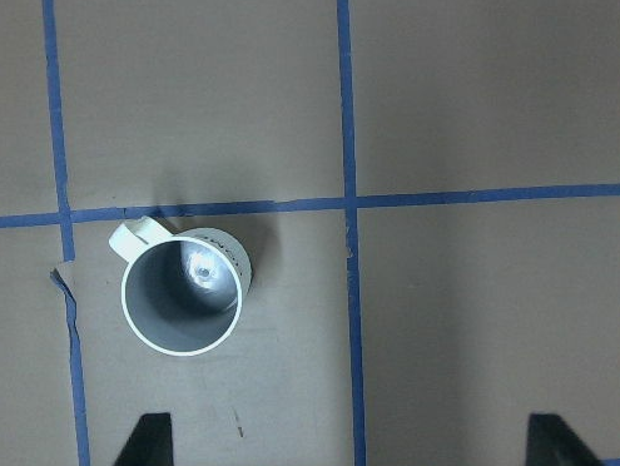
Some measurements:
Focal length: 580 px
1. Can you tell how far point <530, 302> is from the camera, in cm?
50 cm.
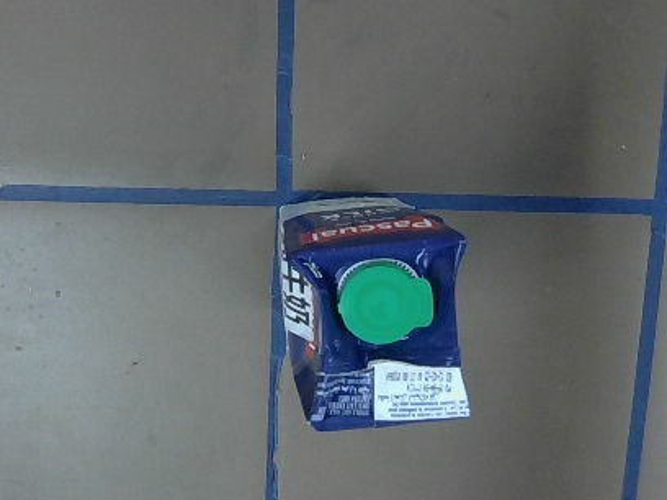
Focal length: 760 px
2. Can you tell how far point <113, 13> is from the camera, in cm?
46 cm.
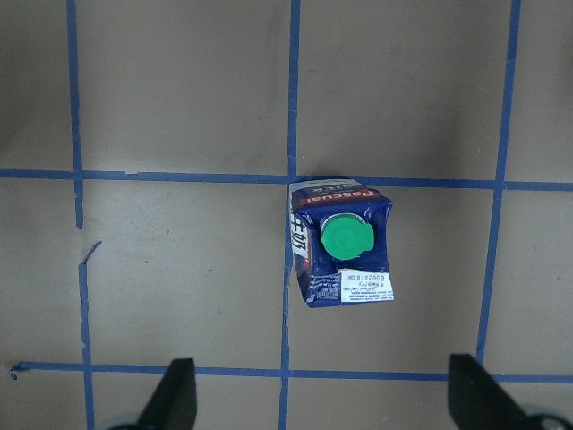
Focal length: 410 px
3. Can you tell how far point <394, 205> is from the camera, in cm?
48 cm.
